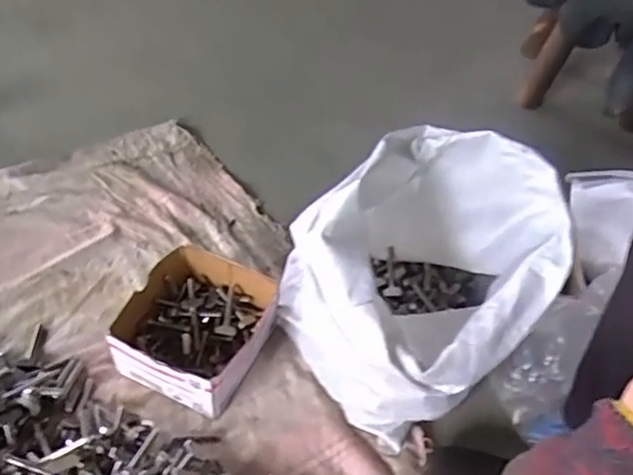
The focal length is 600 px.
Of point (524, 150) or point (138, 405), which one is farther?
point (138, 405)

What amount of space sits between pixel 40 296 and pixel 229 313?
0.240 meters

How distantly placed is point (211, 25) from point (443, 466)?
4.529 feet

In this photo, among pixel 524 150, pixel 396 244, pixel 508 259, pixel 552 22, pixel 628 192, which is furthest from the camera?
pixel 552 22

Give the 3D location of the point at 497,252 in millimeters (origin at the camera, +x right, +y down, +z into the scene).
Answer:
(188, 15, 623)

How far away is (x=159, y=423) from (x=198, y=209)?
1.033 feet

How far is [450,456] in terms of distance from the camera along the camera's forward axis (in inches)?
23.35

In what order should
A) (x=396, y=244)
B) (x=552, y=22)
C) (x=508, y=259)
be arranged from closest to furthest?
1. (x=508, y=259)
2. (x=396, y=244)
3. (x=552, y=22)

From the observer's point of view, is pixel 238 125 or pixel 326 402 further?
pixel 238 125

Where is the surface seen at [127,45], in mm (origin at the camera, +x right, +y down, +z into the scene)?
(-468, -475, 1488)

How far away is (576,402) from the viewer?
0.567 m

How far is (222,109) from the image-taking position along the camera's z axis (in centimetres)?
173.9

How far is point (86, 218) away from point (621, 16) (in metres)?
0.890

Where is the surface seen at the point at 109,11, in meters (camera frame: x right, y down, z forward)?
(-0.498, -0.544, 1.446)

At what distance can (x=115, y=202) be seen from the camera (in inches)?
33.85

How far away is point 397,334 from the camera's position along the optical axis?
51.5 cm

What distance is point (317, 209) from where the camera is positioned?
0.554 m

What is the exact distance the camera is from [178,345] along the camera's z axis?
677 millimetres

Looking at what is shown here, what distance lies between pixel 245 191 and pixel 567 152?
2.124 ft

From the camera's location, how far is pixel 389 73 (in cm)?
141.1

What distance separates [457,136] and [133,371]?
0.424 meters

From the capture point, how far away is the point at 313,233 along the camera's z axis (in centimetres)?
53.1

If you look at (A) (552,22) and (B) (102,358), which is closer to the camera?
(B) (102,358)
